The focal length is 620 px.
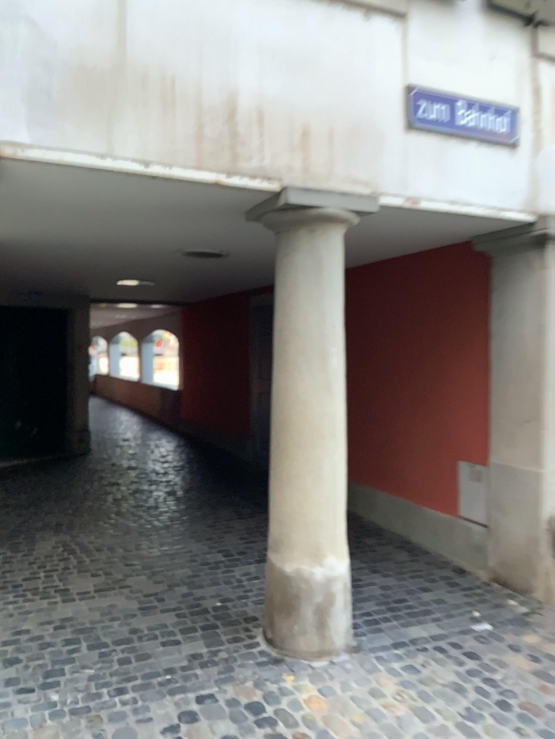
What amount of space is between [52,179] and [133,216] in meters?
0.71

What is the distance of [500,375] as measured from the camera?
156 inches

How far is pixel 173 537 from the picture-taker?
4641mm

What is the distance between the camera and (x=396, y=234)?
155 inches

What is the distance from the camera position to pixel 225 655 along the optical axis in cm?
296

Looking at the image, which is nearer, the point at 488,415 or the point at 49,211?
the point at 49,211

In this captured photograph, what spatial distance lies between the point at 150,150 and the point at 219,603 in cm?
243

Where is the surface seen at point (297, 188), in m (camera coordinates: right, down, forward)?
(0.10, -0.79, 2.83)

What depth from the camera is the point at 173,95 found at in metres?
2.62

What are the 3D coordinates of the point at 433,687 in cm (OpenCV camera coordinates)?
(69, 144, 275)

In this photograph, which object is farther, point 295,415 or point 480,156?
point 480,156

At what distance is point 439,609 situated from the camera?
354 cm

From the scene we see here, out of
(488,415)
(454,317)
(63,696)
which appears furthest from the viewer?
(454,317)

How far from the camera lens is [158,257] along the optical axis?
15.3 feet

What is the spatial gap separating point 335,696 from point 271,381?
1423mm

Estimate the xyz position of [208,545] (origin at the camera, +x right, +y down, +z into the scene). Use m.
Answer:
(-0.49, 1.32, 4.48)

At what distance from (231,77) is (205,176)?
46 centimetres

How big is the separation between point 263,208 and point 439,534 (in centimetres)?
277

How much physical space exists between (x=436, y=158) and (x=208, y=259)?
6.94 ft

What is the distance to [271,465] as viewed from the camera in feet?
10.0

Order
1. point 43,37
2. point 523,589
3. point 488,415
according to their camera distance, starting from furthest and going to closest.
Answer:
point 488,415
point 523,589
point 43,37

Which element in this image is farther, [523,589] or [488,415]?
[488,415]

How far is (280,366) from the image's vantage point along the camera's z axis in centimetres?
302
